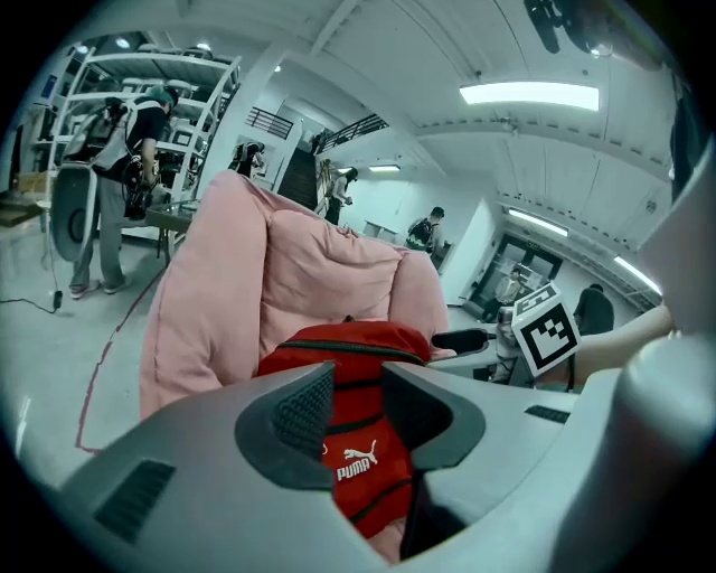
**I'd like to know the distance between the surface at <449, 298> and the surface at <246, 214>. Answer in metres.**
4.32

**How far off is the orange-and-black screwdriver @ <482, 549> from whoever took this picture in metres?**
No orange-and-black screwdriver in view.

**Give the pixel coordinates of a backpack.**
<349, 343>

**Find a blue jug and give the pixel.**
Not in the image.

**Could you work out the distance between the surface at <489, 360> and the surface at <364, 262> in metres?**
0.32

